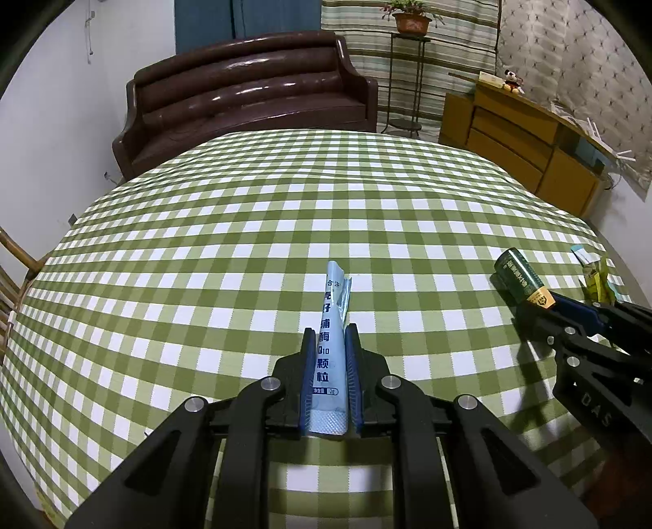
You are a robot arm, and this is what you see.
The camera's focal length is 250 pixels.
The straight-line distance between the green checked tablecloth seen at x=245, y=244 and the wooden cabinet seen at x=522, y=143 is 173.3 cm.
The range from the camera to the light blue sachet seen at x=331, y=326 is 11.0 cm.
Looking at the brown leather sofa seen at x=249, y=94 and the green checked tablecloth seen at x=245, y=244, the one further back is the brown leather sofa.
